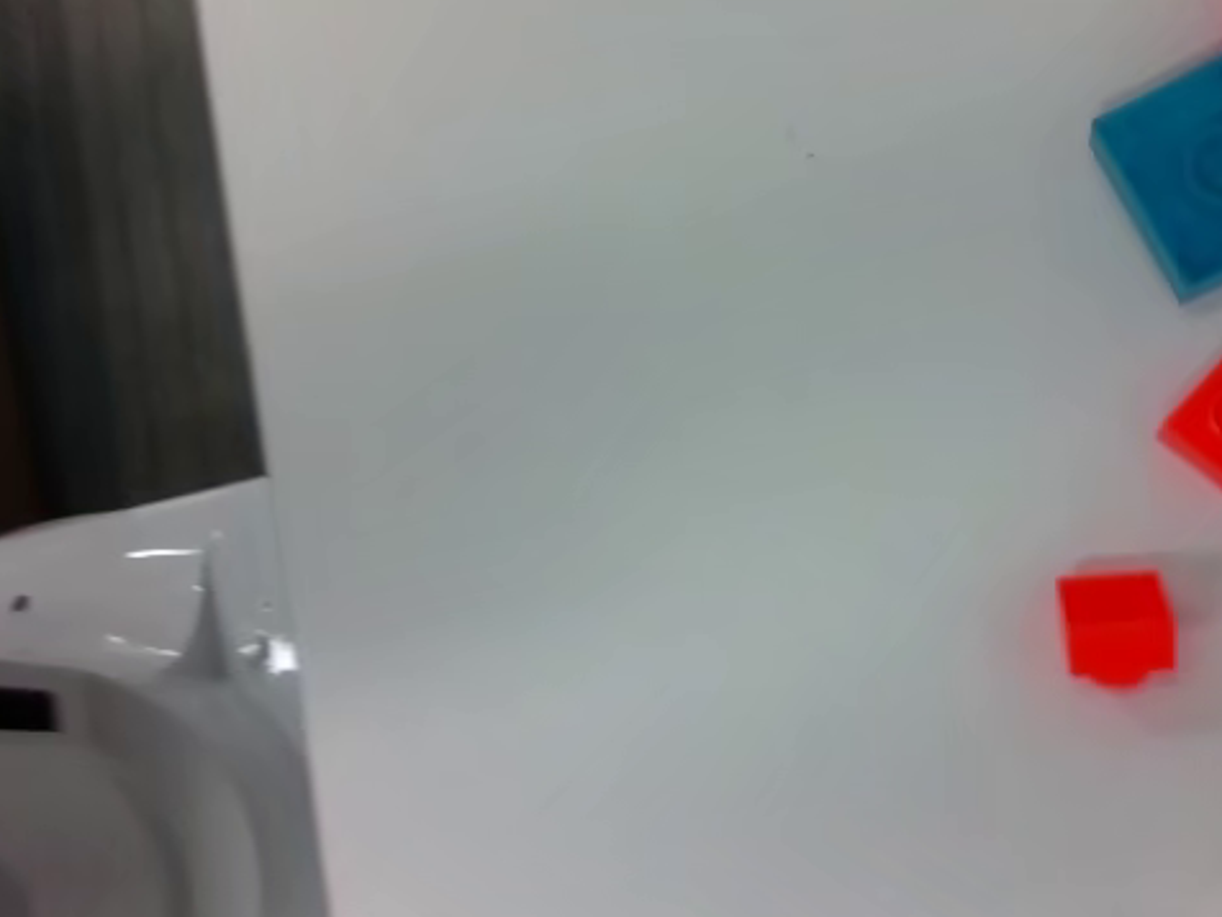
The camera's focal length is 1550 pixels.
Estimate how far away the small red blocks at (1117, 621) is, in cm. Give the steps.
True size ≈ 1.8 cm
Endpoints: (1114, 571), (1123, 686)
Size in pixels = √((1123 - 1114)² + (686 - 571)²) = 115 px
Distance = focal length × true size / size in pixels = 1550 × 1.8 / 115 = 24.3 cm
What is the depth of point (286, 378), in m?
0.271
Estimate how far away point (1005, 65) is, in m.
0.258
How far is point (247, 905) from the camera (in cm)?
67.2
